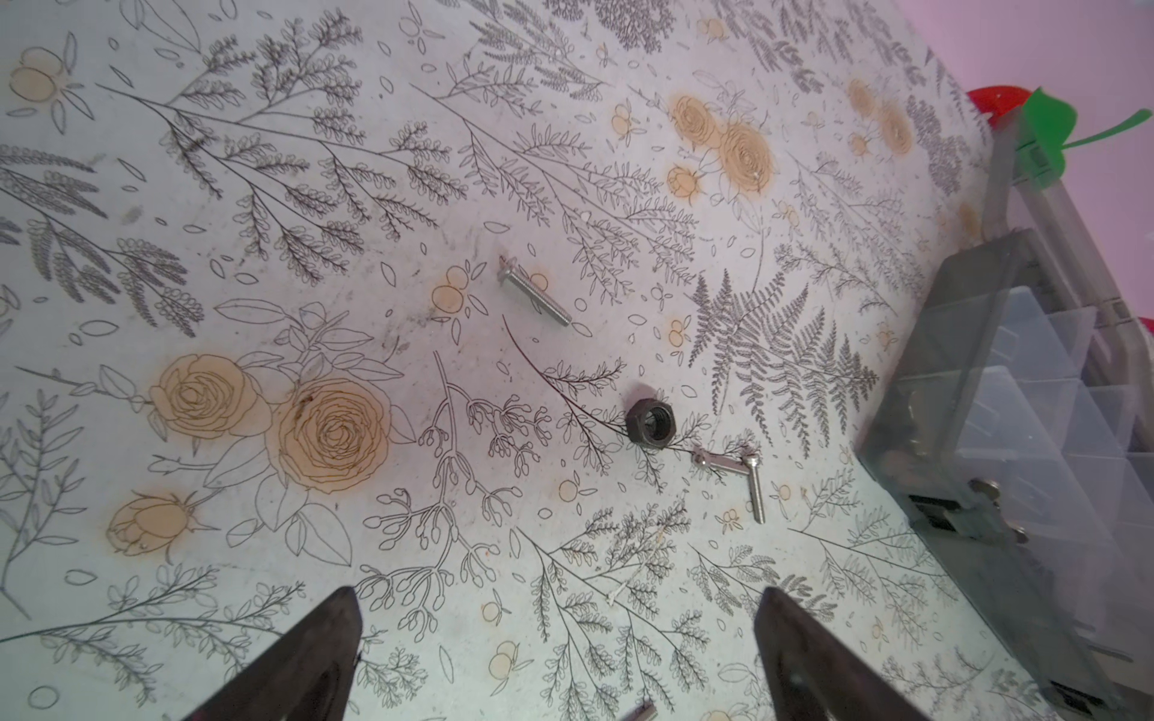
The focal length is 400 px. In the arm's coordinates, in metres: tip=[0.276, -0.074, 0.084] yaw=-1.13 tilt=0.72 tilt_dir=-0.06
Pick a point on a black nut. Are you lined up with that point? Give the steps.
Black nut: at (650, 423)
Spot straight below the gripper: (490, 532)
Offset right in the picture ≈ 0.074 m
Offset up in the picture ≈ 0.042 m
Picture right, in the arm's axes = (cos(yaw), sin(yaw)) = (cos(-1.13), sin(-1.13)) = (0.427, -0.904)
Picture up, in the arm's axes = (-sin(yaw), cos(yaw)) = (0.904, 0.427)
Move = offset right × picture right + offset up × picture up = 0.074 × (0.427, -0.904) + 0.042 × (0.904, 0.427) = (0.070, -0.049) m
Goal = tip + move = (0.276, -0.074) + (0.070, -0.049) = (0.346, -0.123) m
Distance to move = √(0.070² + (-0.049)²) = 0.085 m
Lined up (within 0.02 m)? 0.085 ≥ 0.02, so no
